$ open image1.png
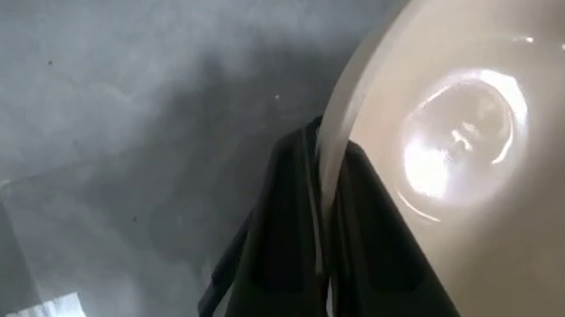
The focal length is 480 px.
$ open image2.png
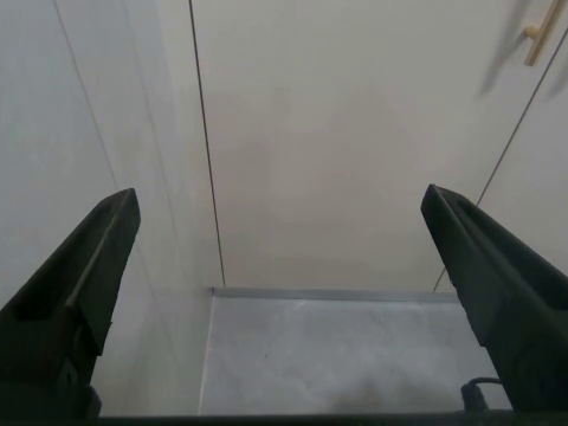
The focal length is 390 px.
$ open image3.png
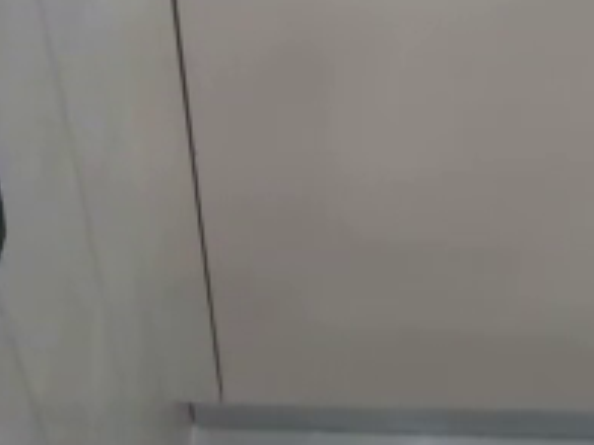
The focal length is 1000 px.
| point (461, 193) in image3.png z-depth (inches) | 25.0 |
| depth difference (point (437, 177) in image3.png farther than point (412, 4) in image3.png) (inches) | 3.3 |
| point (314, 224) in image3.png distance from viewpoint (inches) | 25.7 |
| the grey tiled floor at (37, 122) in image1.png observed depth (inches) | 23.2 |
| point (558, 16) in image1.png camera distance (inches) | 6.3 |
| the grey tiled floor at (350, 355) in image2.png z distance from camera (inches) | 29.9 |
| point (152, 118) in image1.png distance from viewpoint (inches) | 24.1 |
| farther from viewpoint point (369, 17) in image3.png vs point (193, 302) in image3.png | point (193, 302) in image3.png |
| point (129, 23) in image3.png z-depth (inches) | 21.9 |
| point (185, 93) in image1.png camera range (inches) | 24.1 |
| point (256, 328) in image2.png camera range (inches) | 30.7 |
